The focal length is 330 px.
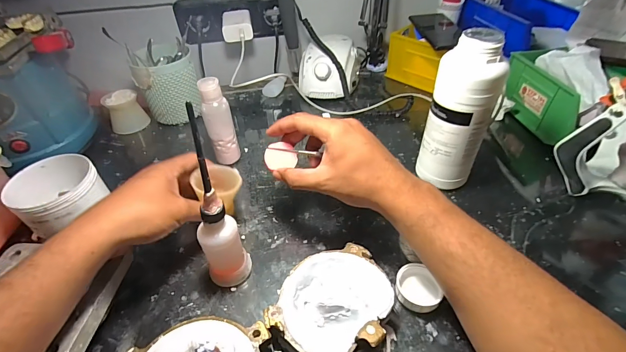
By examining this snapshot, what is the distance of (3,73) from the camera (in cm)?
40.5

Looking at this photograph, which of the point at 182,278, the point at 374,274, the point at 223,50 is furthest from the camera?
the point at 223,50

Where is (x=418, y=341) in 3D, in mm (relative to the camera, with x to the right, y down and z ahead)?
(95, 150, 294)

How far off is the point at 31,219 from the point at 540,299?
1.655 ft

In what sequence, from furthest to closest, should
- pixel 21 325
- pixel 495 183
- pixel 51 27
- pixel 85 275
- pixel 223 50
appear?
pixel 223 50, pixel 51 27, pixel 495 183, pixel 85 275, pixel 21 325

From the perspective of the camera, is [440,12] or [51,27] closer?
[51,27]

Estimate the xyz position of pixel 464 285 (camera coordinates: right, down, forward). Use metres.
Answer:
(0.120, 0.087, 0.259)

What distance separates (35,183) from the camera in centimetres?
39.7

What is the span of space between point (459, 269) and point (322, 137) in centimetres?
16.4

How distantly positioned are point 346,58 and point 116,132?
426mm

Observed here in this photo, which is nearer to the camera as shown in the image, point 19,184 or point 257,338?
point 257,338

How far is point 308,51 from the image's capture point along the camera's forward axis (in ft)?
1.991

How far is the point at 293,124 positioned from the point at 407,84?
410 millimetres

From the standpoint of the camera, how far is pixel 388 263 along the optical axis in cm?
35.5

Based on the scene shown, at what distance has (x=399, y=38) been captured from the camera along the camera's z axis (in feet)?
2.030

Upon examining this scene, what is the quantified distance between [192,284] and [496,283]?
285mm

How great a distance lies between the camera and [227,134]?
0.456m

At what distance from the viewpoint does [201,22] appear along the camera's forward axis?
622 mm

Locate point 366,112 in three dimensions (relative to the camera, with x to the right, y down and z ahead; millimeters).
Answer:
(92, -111, 567)

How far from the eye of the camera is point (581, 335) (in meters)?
0.216

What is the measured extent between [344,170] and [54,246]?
0.239m

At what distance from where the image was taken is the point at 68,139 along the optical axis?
492 mm
